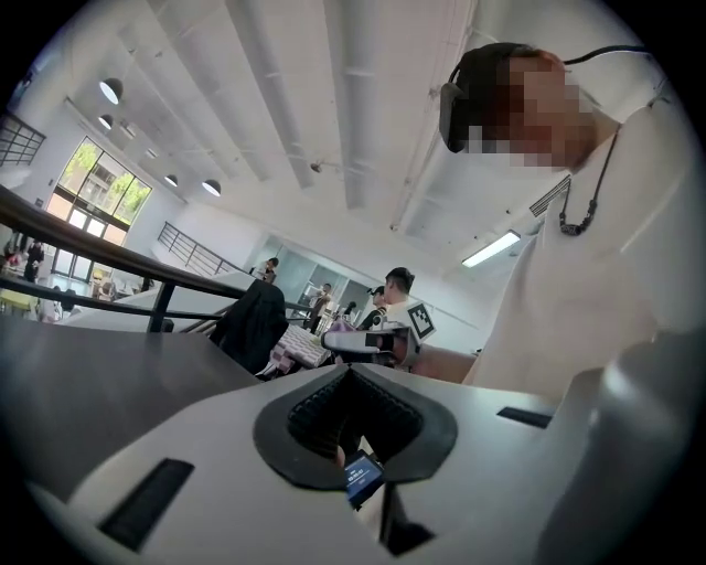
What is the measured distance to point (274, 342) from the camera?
39.55 inches

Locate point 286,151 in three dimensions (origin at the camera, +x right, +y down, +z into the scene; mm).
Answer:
(-1065, -2151, 2189)

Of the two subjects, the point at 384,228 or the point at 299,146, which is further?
the point at 384,228

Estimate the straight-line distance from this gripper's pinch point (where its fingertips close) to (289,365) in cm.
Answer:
121.8

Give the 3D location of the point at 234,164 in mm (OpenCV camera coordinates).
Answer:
(-2487, -2524, 2650)

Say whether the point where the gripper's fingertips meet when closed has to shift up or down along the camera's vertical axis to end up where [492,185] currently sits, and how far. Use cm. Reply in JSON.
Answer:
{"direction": "up", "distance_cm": 131.3}

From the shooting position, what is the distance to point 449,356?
0.29 m

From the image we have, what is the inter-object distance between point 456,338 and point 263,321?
3.74 meters

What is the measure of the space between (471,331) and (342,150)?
4210mm

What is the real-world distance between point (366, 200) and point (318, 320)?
2.50 metres

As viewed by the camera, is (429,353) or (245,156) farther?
(245,156)

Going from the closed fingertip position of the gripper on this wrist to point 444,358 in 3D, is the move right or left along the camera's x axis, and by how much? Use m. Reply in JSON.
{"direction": "right", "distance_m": 0.176}

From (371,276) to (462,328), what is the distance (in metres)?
2.33

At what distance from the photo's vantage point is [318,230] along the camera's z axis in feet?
11.08

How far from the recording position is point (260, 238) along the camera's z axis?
339.9 centimetres

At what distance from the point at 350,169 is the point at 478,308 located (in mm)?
3823

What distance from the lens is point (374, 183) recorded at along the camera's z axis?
99.43 inches

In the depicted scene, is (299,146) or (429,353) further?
(299,146)

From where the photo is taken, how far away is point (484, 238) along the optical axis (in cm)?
239.1

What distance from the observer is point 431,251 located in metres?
3.37

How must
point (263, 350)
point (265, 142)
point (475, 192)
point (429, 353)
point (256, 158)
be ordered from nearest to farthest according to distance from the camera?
1. point (429, 353)
2. point (263, 350)
3. point (475, 192)
4. point (265, 142)
5. point (256, 158)

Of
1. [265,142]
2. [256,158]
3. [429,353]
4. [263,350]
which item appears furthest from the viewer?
[256,158]

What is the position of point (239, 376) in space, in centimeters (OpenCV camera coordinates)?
(-44.2, 36.8, 53.7)

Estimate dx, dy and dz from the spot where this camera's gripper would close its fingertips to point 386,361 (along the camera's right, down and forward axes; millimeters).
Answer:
(49, 74, 147)

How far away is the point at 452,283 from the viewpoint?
10.864ft

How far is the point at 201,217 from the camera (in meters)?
3.07

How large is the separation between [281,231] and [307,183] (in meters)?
1.13
